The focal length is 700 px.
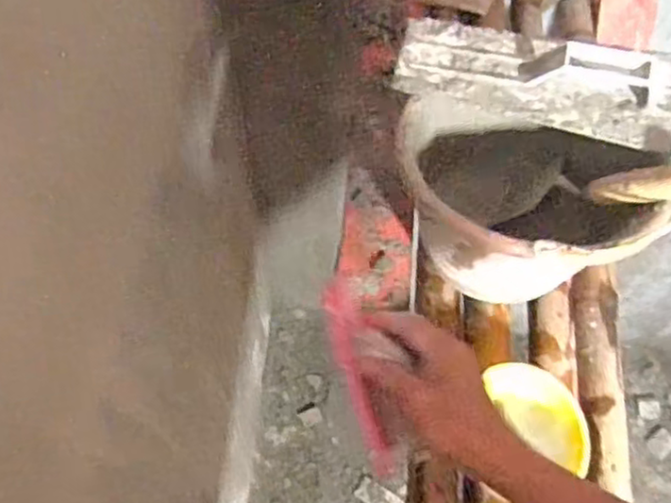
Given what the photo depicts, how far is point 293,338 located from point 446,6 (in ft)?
4.323

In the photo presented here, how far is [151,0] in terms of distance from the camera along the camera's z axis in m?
1.051

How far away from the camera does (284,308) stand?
2.142 metres

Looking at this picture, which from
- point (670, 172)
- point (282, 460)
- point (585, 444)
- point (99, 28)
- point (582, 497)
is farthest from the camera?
point (282, 460)

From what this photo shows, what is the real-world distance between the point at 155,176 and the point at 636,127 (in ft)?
2.465

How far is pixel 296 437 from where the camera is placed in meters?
2.079

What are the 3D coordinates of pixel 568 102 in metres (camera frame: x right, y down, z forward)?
(0.232, -0.148, 0.694)

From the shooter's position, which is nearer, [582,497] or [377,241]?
[582,497]

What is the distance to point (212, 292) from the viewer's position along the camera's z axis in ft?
4.312

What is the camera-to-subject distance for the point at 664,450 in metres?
2.074

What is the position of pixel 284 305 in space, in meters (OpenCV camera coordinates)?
(-0.155, 0.168, 2.158)

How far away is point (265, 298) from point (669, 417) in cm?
127.6

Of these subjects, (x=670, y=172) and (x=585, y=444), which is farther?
(x=585, y=444)

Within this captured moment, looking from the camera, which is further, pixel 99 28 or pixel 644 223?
pixel 99 28

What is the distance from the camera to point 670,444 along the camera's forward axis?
206.7 cm

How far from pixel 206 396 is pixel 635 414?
141.4 cm

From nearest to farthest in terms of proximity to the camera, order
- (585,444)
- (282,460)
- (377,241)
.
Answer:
(585,444), (377,241), (282,460)

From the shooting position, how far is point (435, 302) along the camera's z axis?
2.620 feet

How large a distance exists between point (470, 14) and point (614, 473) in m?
0.643

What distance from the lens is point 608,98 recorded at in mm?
690

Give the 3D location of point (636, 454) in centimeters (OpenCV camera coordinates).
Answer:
(91.0, 61.5, 208.2)

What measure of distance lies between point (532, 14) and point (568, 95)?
0.359 m

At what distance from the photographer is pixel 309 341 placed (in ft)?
6.967
